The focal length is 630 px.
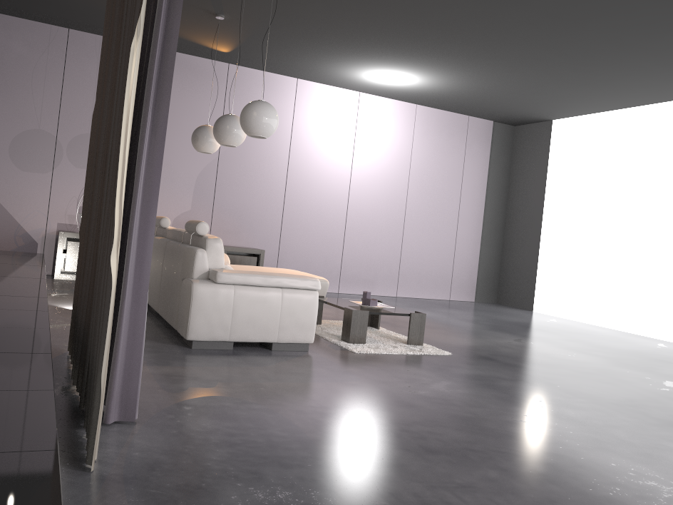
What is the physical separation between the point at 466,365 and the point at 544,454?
1918 millimetres

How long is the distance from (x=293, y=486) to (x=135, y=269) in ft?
3.48

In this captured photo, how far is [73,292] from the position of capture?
6414 mm

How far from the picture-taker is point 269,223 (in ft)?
28.9

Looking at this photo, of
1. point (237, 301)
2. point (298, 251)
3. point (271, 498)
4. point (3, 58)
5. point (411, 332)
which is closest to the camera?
point (271, 498)

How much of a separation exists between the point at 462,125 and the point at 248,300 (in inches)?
265

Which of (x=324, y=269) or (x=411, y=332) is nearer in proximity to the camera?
(x=411, y=332)

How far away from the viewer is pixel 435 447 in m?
2.75

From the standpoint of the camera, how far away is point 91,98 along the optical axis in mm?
7729

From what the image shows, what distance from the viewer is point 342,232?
9.32m

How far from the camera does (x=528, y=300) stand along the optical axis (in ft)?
32.8

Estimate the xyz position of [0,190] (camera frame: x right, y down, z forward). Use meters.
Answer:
(-3.94, -0.73, 7.39)

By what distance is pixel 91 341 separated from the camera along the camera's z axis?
2456 millimetres

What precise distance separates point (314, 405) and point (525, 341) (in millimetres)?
3775

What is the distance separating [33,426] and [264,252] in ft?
23.7

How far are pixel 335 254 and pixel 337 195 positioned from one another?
0.86m

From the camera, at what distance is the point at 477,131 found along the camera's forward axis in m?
10.2

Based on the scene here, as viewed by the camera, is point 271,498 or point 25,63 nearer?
point 271,498

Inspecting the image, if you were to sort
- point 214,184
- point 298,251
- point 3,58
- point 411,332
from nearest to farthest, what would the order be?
1. point 411,332
2. point 3,58
3. point 214,184
4. point 298,251

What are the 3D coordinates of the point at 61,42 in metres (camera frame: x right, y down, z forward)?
(-3.33, -2.54, 7.54)

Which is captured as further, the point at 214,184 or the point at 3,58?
the point at 214,184

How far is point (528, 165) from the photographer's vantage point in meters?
10.2

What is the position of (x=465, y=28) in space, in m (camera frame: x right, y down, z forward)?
(1.27, -2.19, 6.09)
